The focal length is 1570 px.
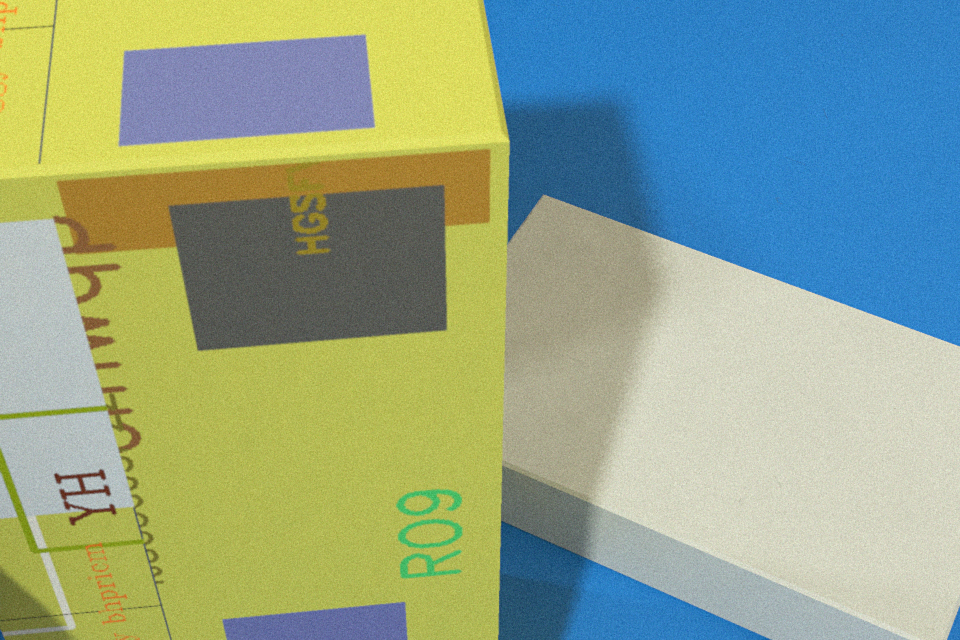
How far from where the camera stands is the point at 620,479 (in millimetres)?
349

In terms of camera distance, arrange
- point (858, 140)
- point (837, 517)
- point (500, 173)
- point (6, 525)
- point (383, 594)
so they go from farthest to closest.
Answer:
point (858, 140) → point (837, 517) → point (383, 594) → point (6, 525) → point (500, 173)

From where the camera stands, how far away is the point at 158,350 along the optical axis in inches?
7.43

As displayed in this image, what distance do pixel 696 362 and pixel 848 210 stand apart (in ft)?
0.31

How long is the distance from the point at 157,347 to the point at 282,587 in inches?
2.22

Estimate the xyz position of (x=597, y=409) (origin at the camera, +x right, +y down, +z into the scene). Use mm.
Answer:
(27, 21, 362)

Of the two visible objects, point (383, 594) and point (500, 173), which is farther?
point (383, 594)

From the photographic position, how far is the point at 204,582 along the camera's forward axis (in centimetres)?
22.7

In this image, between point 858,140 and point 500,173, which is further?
point 858,140

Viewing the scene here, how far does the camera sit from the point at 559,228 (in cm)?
40.0

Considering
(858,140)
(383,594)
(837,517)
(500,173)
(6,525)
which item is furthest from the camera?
(858,140)

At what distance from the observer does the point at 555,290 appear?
386 millimetres

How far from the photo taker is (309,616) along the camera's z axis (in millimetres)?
237

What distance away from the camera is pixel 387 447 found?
208mm

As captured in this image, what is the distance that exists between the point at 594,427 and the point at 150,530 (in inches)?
6.26

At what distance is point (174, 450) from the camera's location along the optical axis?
0.20 m

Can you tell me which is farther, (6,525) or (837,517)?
(837,517)

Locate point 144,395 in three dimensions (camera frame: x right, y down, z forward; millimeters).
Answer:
(-42, 9, 195)

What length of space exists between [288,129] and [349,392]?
42mm

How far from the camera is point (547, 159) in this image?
0.45 meters

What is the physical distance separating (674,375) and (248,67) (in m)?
0.21

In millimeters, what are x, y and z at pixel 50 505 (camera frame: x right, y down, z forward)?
(-57, 25, 209)

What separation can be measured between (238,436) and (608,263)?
20.2cm
